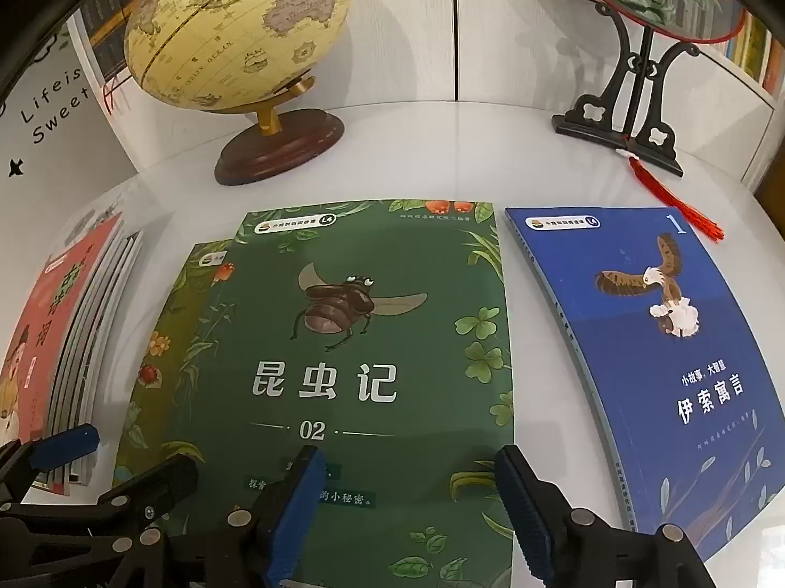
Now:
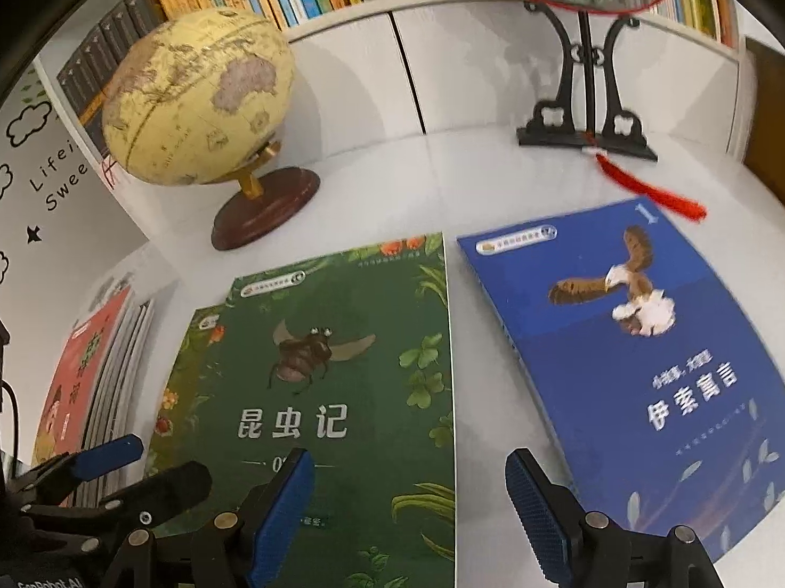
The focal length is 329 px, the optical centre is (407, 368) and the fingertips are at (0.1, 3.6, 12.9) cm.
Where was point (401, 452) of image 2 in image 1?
[460, 426]
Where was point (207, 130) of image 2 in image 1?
[249, 48]
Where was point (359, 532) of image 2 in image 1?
[411, 511]
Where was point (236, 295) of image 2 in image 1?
[249, 231]
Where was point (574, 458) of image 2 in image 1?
[622, 441]
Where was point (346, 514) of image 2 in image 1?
[394, 491]
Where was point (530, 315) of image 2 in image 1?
[580, 298]
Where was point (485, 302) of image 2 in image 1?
[537, 278]
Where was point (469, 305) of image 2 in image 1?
[521, 279]
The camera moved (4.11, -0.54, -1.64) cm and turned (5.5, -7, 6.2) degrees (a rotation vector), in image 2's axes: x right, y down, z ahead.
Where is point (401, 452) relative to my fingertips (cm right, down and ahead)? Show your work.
In image 1: (460, 426)
Lens distortion: small
With the camera's turn undone = (460, 426) rotated by (-5.5, 7, -6.2) degrees = (512, 453)
Parallax in x = 512 - 401 = 111 px
Pixels from centre = 512 - 407 = 105 px
Depth = (focal length · move right - pixels from centre · move ahead) / parallax = (329 · 4.11 - 105 · (-1.64)) / 111 = (1352.19 - (-172.2)) / 111 = 1524.39 / 111 = 13.7 cm
Right of the camera = (x - centre x) · depth / focal length = (401 - 407) · 13.7 / 329 = -0.2 cm
Down from the camera = (y - centre y) · depth / focal length = (452 - 368) · 13.7 / 329 = 3.5 cm
Offset = (right, down, depth) - fingertips = (-0.2, 3.5, 13.7) - (0.1, 3.6, 12.9) = (-0.3, -0.1, 0.8) cm
Would the fingertips close on that exact spot? maybe
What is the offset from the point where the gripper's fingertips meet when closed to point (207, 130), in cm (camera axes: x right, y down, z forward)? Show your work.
In image 1: (249, 48)
Lens distortion: significant, but it mostly cancels in the depth
With the camera's turn undone = (249, 48) rotated by (-5.5, 7, -6.2) degrees = (279, 132)
Parallax in x = 279 - 207 = 72 px
Pixels from centre = 279 - 407 = -128 px
Depth = (focal length · move right - pixels from centre · move ahead) / parallax = (329 · 4.11 - (-128) · (-1.64)) / 72 = (1352.19 - 209.92) / 72 = 1142.27 / 72 = 15.9 cm
Right of the camera ≈ -14.7 cm
Down from the camera ≈ -17.4 cm
Offset = (right, down, depth) - fingertips = (-14.7, -17.4, 15.9) - (0.1, 3.6, 12.9) = (-14.8, -21.0, 3.0) cm
Would the fingertips close on that exact spot? no
